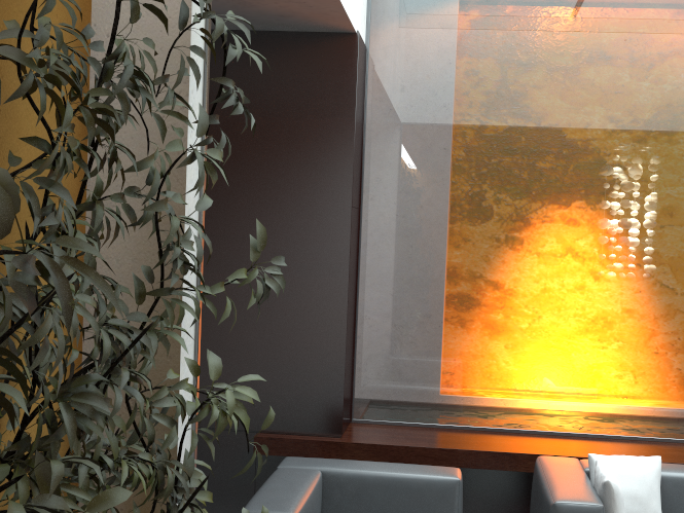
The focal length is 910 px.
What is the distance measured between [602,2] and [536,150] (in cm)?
99

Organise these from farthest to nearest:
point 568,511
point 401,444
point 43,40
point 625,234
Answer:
point 625,234 > point 401,444 > point 568,511 > point 43,40

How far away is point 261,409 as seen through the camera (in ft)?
18.0

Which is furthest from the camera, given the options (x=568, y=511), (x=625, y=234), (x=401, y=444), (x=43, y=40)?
(x=625, y=234)

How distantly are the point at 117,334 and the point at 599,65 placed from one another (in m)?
4.63

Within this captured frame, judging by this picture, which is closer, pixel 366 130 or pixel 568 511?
pixel 568 511

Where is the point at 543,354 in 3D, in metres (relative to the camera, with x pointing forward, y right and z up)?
(5.74, 1.28, -0.62)

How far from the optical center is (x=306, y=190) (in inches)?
214

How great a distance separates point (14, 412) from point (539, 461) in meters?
4.10

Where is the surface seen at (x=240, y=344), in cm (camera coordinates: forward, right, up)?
(550, -61, -53)

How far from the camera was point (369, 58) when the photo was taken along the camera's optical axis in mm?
5859

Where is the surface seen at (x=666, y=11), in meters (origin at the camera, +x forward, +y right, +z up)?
(5.61, 2.00, 1.51)

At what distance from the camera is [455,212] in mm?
5800

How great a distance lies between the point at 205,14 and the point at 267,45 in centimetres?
356

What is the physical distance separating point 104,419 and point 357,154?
406 cm

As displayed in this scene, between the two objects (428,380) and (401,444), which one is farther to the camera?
(428,380)

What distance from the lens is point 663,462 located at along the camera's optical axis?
16.7 feet

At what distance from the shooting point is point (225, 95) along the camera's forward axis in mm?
2104

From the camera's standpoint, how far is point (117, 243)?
2.27m

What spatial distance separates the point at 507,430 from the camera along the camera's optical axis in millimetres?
5764

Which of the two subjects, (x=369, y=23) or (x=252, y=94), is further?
(x=369, y=23)

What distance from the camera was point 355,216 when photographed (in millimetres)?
5646

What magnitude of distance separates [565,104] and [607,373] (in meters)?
1.72
